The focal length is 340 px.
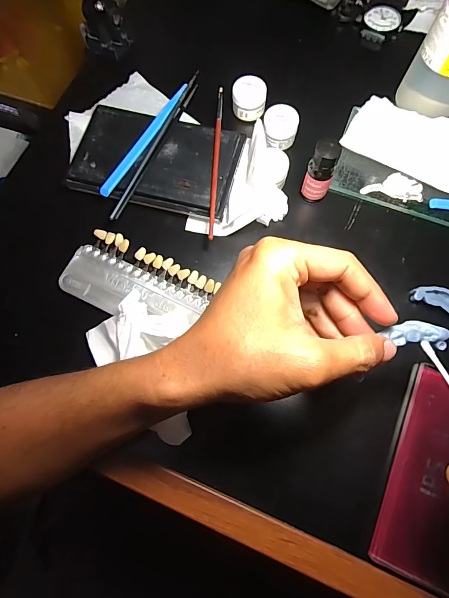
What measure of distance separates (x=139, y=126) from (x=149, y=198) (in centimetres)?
7.1

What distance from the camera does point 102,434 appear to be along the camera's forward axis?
8.10 inches

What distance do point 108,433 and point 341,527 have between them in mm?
183

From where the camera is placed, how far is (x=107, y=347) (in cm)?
28.1

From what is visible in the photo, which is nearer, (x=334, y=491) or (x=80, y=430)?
(x=80, y=430)

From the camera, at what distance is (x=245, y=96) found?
1.103ft

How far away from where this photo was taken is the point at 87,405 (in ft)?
0.627

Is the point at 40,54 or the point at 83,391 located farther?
the point at 40,54

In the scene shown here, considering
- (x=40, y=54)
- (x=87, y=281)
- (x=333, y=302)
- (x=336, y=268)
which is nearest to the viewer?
(x=336, y=268)

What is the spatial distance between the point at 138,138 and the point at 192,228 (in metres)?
0.098

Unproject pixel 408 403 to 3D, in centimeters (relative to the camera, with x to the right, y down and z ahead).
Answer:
(14.8, 8.4, 27.3)

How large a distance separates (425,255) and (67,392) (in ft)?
1.010

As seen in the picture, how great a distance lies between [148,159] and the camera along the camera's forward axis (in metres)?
0.316

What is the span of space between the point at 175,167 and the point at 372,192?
0.188 meters

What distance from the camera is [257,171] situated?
305 mm

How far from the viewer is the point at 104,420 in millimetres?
194

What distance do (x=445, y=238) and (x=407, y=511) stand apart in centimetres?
23.1

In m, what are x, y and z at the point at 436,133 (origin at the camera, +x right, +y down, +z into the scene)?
(0.207, -0.162, 0.333)

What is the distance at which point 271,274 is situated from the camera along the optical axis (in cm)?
18.1

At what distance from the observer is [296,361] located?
170 millimetres

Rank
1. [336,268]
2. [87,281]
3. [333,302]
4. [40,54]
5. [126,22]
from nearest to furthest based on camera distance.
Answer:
[336,268] < [333,302] < [87,281] < [126,22] < [40,54]

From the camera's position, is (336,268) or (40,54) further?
(40,54)

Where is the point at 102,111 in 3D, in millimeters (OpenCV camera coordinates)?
(-119, -184, 335)
